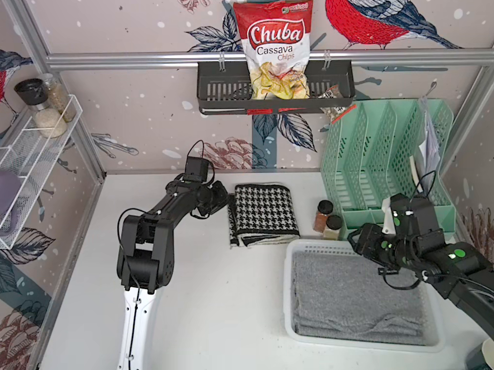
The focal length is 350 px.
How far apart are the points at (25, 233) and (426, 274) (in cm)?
91.5
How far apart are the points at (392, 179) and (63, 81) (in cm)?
106.4
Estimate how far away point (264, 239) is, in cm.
102.8
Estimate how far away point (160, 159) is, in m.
1.249
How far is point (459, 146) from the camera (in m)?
1.159
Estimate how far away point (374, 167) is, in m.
1.173
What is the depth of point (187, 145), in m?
1.215
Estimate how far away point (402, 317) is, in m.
0.801
